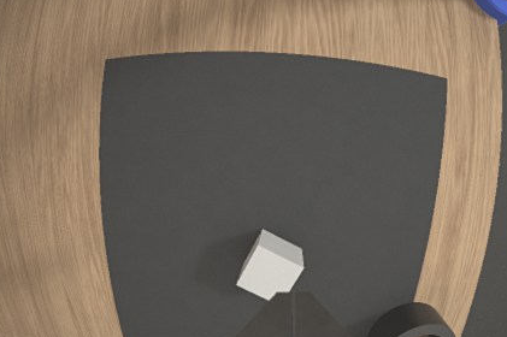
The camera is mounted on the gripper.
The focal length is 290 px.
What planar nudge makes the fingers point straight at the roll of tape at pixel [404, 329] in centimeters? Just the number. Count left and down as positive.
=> [-11.9, +14.0]
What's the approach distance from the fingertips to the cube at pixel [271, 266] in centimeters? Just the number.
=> 14.3
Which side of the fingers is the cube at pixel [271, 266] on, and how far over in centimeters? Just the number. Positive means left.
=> +2.0
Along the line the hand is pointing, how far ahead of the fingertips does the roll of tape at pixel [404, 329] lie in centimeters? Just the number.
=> 14.8
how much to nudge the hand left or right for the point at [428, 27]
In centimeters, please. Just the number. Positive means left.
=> -14.6
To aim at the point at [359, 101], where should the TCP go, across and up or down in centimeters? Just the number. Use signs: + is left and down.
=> [-6.5, -9.3]
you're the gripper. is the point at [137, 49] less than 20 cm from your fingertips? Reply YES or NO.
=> NO
